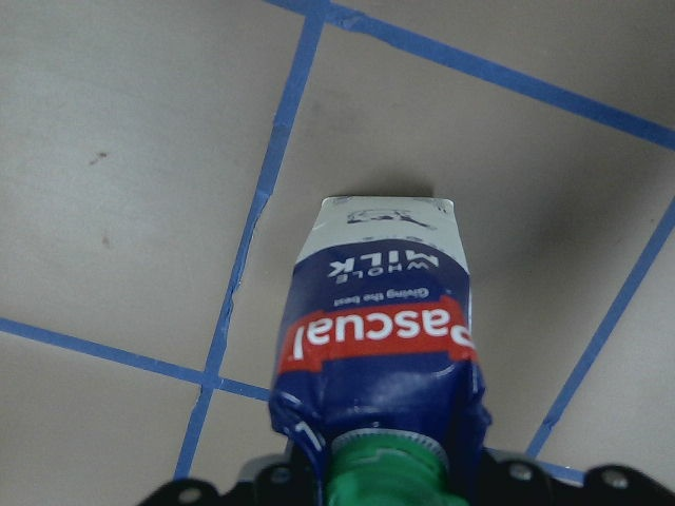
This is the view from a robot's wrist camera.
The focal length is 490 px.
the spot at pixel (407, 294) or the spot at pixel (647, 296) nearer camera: spot at pixel (407, 294)
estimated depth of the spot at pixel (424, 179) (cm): 28
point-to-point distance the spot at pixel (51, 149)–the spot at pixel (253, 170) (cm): 11
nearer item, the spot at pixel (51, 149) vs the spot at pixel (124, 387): spot at pixel (51, 149)
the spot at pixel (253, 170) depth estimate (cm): 28
